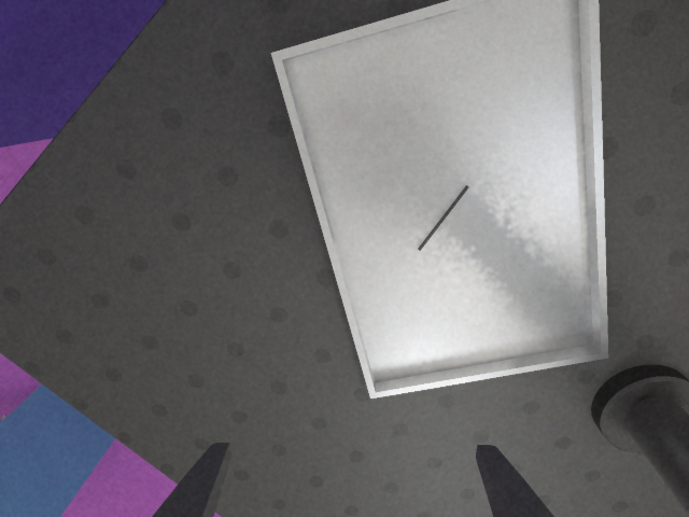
Determine whether the surface at x=179, y=424 is positioned farther from the camera than the tray at x=438, y=137.
A) Yes B) No
Answer: A
What's the camera depth reading for the surface at x=486, y=191?
A) 33 cm B) 17 cm
Answer: A
Q: distance between the surface at x=486, y=191 and the tray at x=438, y=137?
A) 9 cm B) 3 cm C) 6 cm D) 2 cm
Answer: C
Report the depth value at the surface at x=557, y=205.
A) 47 cm B) 33 cm C) 66 cm D) 93 cm
Answer: B
Measure the surface at x=462, y=10 to the surface at x=10, y=121, straight line.
A) 59 cm B) 113 cm C) 31 cm D) 16 cm
Answer: A
Can you estimate how far the surface at x=58, y=235 is from the surface at x=364, y=207?
A) 54 cm B) 13 cm C) 6 cm D) 26 cm
Answer: D
Say the depth of the surface at x=58, y=235.
A) 36 cm B) 58 cm
Answer: A
